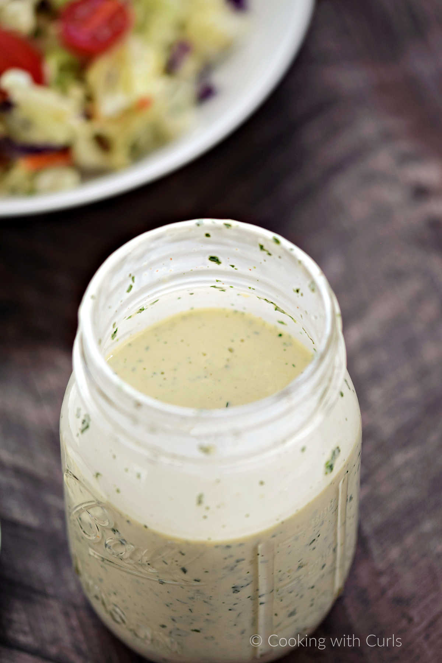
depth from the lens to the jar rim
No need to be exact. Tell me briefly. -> About 12in from the camera.
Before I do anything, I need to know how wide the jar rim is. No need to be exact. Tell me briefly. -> Probably around 3in.
